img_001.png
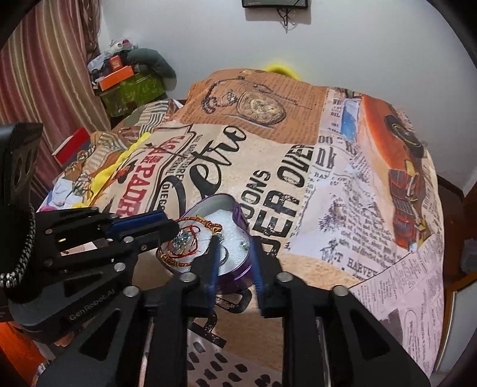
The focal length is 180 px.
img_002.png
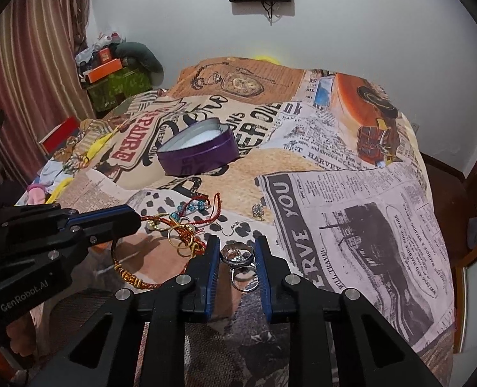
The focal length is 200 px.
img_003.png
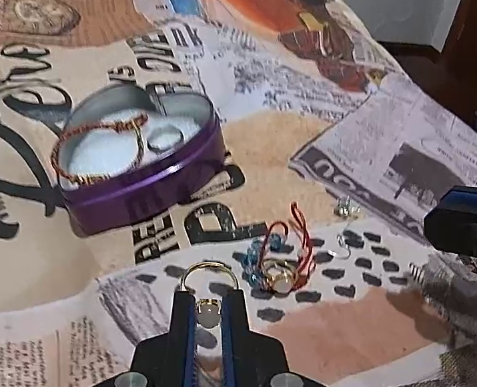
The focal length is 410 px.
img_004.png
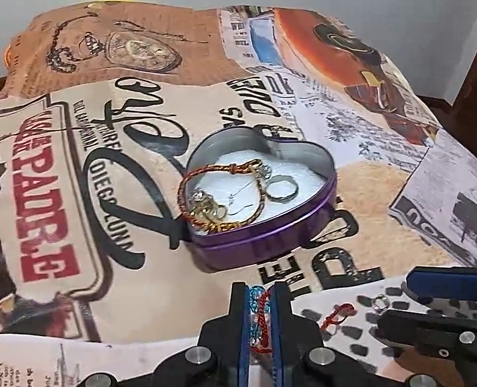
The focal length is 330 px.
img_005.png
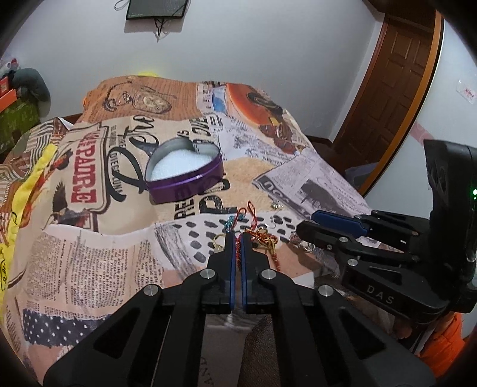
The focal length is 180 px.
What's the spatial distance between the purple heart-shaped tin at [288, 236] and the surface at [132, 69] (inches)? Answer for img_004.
about 14.4 inches

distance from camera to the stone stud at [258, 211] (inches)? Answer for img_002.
about 6.8 inches

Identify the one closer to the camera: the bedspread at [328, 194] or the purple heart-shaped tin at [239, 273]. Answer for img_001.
the purple heart-shaped tin

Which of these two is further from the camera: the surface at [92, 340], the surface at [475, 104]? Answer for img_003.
the surface at [475, 104]

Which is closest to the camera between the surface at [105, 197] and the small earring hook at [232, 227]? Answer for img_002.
the small earring hook at [232, 227]

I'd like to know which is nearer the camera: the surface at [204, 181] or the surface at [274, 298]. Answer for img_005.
the surface at [274, 298]

